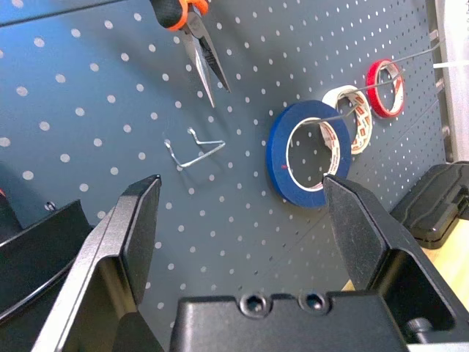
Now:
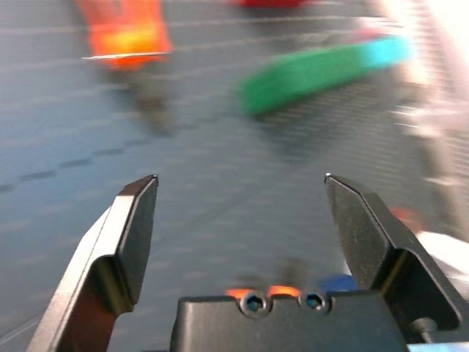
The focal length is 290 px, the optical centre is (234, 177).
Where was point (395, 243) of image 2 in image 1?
on the gripper
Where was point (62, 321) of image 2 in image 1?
on the gripper
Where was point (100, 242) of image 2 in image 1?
on the gripper
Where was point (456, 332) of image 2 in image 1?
on the gripper
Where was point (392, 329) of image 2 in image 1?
on the gripper
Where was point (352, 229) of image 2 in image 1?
on the gripper
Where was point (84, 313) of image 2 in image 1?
on the gripper
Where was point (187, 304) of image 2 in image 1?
on the gripper
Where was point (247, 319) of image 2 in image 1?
on the gripper
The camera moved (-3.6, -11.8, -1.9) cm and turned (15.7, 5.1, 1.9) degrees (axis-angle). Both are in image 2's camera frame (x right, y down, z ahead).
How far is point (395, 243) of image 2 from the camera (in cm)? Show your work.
In image 1: it moves with the camera, so can't triangulate
Depth by eye ≈ 8.1 cm
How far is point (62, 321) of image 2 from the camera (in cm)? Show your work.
In image 1: it moves with the camera, so can't triangulate
Depth by eye ≈ 6.5 cm
